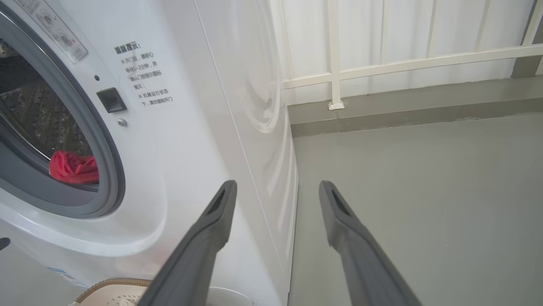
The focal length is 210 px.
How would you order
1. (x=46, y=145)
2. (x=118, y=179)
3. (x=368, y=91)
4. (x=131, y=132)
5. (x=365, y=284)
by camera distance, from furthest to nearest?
(x=368, y=91), (x=46, y=145), (x=118, y=179), (x=131, y=132), (x=365, y=284)

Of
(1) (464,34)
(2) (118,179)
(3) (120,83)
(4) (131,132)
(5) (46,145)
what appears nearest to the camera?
(3) (120,83)

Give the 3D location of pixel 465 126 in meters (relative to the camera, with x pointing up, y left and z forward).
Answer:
(0.192, -0.846, 0.875)

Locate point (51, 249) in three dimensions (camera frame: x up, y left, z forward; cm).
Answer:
(-16.7, 46.6, 42.1)

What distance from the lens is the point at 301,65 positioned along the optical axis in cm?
109.6

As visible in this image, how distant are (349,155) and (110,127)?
0.834 metres

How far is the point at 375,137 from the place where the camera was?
0.958 metres

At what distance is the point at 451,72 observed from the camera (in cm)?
104.1

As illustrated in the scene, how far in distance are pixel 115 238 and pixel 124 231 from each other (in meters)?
0.039

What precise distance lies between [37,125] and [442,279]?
3.024ft

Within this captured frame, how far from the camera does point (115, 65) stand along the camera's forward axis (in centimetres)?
16.4

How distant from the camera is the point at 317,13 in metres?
0.951

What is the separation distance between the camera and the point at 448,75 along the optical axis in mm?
1055

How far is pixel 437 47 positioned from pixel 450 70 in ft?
0.654

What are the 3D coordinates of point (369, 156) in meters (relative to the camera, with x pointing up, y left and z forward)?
(0.059, -0.405, 0.852)

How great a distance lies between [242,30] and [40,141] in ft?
1.544

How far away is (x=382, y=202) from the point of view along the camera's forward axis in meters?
0.648

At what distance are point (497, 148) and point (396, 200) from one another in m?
0.491

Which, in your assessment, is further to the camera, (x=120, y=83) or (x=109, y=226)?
(x=109, y=226)

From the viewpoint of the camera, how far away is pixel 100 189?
0.293 metres

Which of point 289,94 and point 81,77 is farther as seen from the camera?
point 289,94

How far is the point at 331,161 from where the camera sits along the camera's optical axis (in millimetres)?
873
